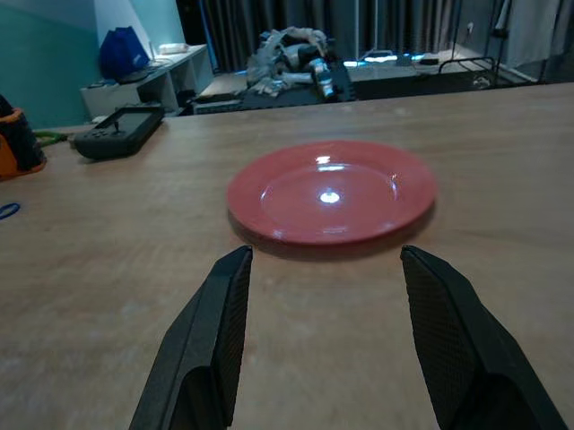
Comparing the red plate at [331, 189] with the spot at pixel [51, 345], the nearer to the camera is the spot at pixel [51, 345].
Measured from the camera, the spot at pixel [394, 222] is 29.6 cm away.
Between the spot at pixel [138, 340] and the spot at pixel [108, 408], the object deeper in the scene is the spot at pixel [138, 340].
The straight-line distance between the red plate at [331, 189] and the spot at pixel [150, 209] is 19.7 cm.
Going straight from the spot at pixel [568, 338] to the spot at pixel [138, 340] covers 25.2 cm.
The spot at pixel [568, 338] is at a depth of 19.7 cm.
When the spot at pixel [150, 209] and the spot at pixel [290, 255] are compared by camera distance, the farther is the spot at pixel [150, 209].
